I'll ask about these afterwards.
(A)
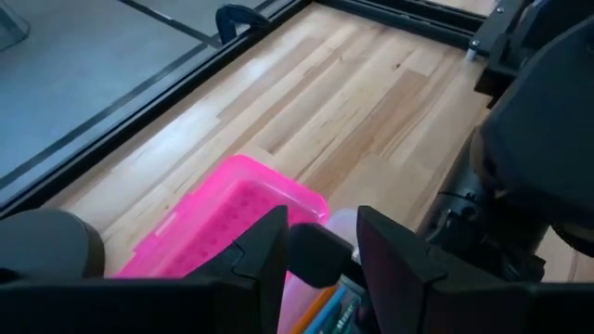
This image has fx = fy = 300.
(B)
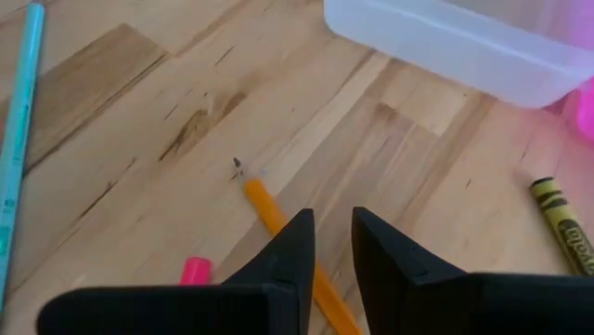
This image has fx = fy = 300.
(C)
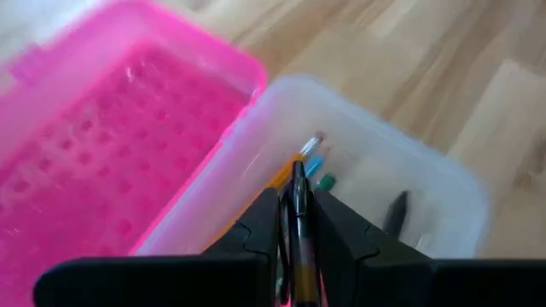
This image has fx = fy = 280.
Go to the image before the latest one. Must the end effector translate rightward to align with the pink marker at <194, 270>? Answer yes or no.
No
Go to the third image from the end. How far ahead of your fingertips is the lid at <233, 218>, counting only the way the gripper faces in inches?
7.8 in
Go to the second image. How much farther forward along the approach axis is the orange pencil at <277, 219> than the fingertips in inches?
0.3 in
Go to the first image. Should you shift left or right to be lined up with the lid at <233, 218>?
Left
